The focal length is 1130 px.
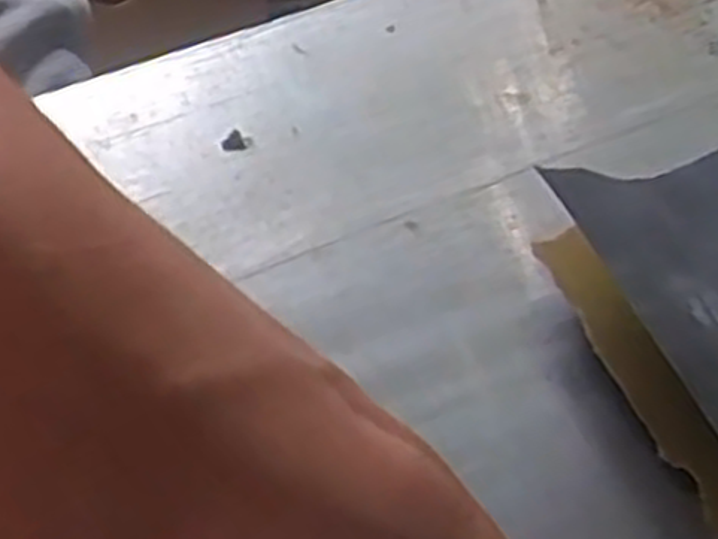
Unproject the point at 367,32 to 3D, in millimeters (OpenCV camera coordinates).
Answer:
(2, -57, 272)

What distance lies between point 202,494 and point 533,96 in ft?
0.53

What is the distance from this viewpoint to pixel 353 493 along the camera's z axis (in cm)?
12.3

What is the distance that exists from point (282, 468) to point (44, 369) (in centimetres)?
2.7

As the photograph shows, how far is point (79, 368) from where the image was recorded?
0.12 m

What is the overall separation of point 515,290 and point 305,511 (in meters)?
0.11

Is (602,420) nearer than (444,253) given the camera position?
Yes

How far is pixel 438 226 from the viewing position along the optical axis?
0.23 m

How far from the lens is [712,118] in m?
0.24

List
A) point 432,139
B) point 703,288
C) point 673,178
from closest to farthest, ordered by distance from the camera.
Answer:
point 703,288 → point 673,178 → point 432,139

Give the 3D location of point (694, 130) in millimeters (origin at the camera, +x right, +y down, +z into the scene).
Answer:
(71, -29, 239)

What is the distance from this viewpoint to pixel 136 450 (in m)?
0.12

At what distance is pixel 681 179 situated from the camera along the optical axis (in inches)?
8.88

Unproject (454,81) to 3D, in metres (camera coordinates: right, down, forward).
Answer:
(0.022, -0.044, 0.262)

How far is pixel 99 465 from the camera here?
0.12 m

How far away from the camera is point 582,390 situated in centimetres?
20.9

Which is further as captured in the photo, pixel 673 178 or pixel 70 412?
pixel 673 178

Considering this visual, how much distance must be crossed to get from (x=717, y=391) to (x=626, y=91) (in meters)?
0.09

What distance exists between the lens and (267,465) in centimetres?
12.0

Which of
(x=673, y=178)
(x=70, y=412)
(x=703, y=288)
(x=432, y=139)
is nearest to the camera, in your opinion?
(x=70, y=412)

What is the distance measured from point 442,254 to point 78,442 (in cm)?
12.7

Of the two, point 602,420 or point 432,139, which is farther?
point 432,139
